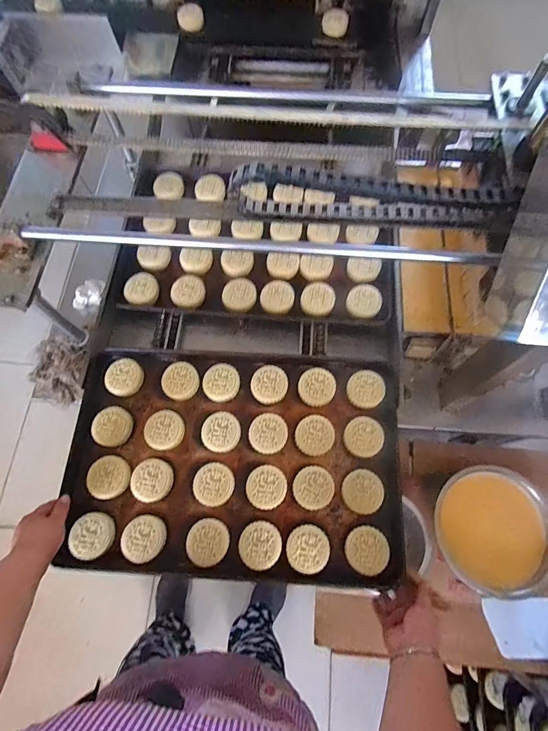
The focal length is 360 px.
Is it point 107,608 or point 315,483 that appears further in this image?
point 107,608

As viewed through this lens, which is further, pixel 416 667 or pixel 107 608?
pixel 107 608

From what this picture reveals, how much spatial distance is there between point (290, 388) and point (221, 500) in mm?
240

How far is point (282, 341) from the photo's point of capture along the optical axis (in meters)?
0.797

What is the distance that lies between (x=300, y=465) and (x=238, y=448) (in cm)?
12.1

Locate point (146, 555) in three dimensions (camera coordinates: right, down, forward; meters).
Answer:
(-0.214, 0.321, 0.613)

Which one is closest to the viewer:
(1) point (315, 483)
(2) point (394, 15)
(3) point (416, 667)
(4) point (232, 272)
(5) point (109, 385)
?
(3) point (416, 667)

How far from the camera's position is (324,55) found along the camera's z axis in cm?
108.5

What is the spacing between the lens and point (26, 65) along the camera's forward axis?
3.804 ft

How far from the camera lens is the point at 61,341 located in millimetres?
769

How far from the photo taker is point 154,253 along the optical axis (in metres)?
0.834

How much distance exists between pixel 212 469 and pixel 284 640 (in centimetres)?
97.6

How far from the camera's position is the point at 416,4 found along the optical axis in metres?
1.122

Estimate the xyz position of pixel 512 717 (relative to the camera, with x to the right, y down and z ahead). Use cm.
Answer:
(46.4, 68.4, 69.8)

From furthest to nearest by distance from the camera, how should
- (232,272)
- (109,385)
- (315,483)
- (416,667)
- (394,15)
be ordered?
(394,15)
(232,272)
(109,385)
(315,483)
(416,667)

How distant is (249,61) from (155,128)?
418 mm

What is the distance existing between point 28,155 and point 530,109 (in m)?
0.903

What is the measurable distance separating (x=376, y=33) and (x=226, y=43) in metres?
0.450

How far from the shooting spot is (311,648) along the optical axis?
1.210m

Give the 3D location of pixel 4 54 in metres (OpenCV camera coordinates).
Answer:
(-0.807, -0.931, 1.099)

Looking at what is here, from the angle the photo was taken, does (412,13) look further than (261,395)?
Yes

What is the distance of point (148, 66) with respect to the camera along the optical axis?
3.726ft

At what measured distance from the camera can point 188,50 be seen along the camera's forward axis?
108.1cm
